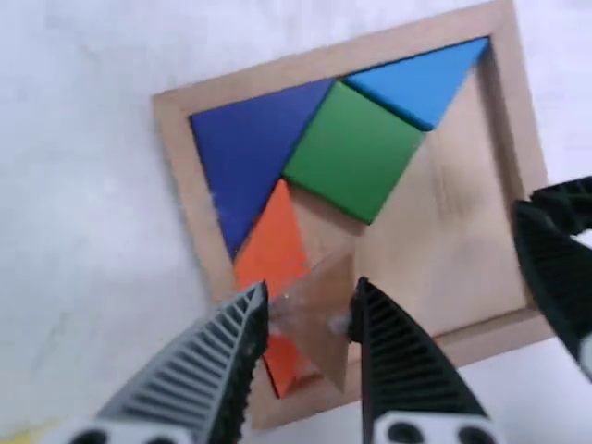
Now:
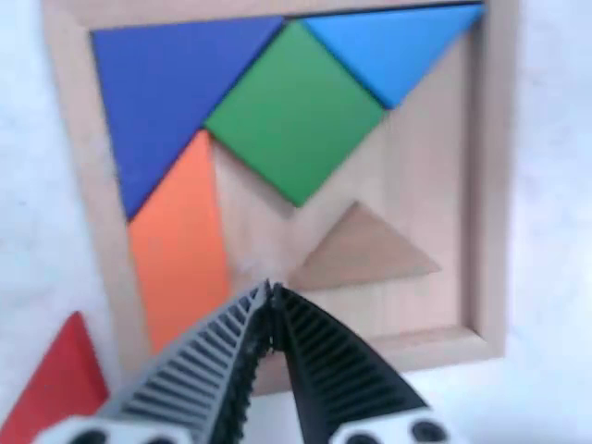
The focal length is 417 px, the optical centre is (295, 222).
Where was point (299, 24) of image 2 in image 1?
[346, 81]
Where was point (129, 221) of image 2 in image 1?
[232, 258]
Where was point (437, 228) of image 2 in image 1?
[487, 222]
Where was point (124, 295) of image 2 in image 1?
hidden
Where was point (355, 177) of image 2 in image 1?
[410, 191]
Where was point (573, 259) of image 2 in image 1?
out of view
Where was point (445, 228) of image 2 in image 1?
[494, 221]
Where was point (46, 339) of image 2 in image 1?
hidden
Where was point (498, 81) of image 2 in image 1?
[512, 96]
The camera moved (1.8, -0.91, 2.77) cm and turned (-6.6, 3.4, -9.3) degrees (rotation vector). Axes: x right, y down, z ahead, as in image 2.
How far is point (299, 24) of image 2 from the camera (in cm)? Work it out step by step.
Match in image 1: (346, 81)
Lens distortion: small
Corrected for the turn = (346, 81) rotated by (6.6, -3.4, 9.3) degrees = (350, 35)
Parallax in x = 350 - 299 = 51 px
Pixels from centre = 350 - 295 = 55 px
Depth = (focal length · move right - pixels from centre · move ahead) / parallax = (417 · 1.8 - 55 · 2.77) / 51 = (750.6 - 152.35) / 51 = 598.25 / 51 = 11.7 cm
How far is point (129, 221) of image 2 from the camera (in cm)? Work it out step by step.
Match in image 1: (232, 258)
Lens distortion: small
Corrected for the turn = (232, 258) rotated by (6.6, -3.4, 9.3) degrees = (206, 197)
Parallax in x = 206 - 129 = 77 px
Pixels from centre = 206 - 295 = -89 px
Depth = (focal length · move right - pixels from centre · move ahead) / parallax = (417 · 1.8 - (-89) · 2.77) / 77 = (750.6 - (-246.53)) / 77 = 997.13 / 77 = 12.9 cm
